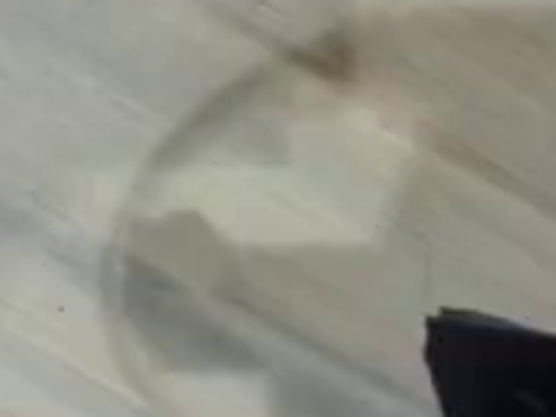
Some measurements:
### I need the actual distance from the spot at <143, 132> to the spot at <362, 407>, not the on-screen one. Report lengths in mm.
~136 millimeters.

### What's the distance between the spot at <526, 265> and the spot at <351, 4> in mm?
~115 millimeters.

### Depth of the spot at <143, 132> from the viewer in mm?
~381 millimeters.

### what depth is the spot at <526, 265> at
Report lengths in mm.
~384 millimeters.

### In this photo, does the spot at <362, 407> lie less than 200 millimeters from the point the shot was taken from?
No.

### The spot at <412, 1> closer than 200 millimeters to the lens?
No.

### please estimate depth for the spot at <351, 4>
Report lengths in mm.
~370 millimeters.

